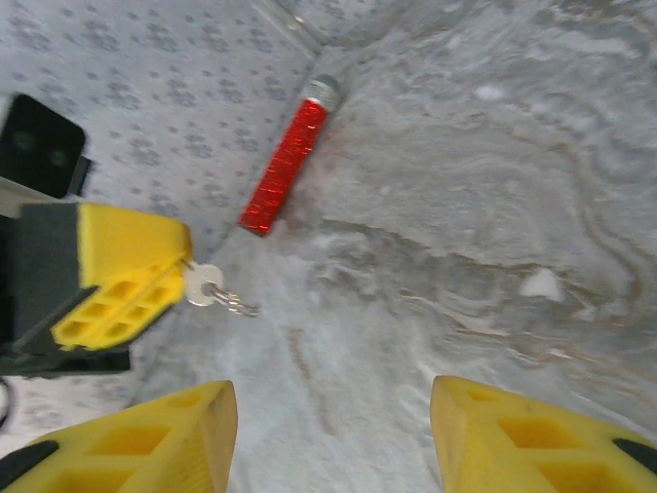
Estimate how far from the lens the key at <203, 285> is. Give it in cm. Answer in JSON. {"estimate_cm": 15.2}
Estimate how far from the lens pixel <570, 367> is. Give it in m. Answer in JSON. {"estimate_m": 0.181}
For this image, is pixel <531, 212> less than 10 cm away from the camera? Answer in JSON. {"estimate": false}
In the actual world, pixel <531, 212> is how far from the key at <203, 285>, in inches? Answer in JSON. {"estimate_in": 7.5}
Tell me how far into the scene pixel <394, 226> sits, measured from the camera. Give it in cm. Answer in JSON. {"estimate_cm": 32.7}
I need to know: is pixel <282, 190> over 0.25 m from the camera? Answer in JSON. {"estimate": true}
